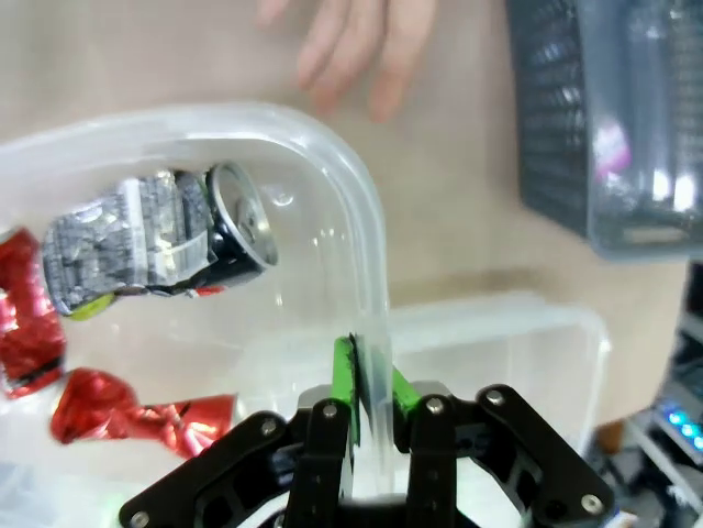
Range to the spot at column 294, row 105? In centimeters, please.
30.4 centimetres.
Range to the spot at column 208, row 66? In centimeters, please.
28.9 centimetres.
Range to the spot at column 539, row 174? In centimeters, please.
29.1 centimetres.
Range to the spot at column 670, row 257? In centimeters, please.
23.3 centimetres.
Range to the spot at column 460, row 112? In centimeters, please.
31.4 centimetres.
